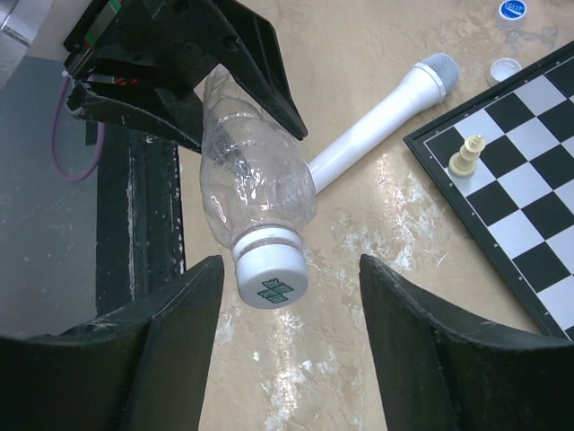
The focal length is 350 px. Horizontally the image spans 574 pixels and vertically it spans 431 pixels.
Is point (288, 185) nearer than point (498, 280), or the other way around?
point (288, 185)

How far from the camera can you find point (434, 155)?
0.362m

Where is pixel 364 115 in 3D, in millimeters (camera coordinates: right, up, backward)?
(82, 123, -410)

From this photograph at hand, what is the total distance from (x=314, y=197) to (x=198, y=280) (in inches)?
3.39

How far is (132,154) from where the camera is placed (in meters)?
0.453

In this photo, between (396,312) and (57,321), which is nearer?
(396,312)

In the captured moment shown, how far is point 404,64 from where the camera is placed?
417 mm

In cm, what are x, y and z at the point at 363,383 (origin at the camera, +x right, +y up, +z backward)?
(6.7, -15.8, -34.0)

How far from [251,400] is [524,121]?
1.292 feet

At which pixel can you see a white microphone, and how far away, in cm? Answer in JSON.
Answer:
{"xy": [386, 108], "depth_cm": 37.0}

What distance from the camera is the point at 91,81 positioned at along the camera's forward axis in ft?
0.615

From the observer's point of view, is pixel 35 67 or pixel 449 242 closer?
pixel 449 242

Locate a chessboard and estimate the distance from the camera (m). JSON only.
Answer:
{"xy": [529, 180], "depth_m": 0.337}

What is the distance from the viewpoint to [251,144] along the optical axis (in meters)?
0.174

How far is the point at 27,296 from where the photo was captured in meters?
0.427

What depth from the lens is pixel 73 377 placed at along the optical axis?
5.1 cm

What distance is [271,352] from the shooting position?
36.4cm

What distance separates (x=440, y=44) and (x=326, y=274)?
302 millimetres

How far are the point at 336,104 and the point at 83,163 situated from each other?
0.337m
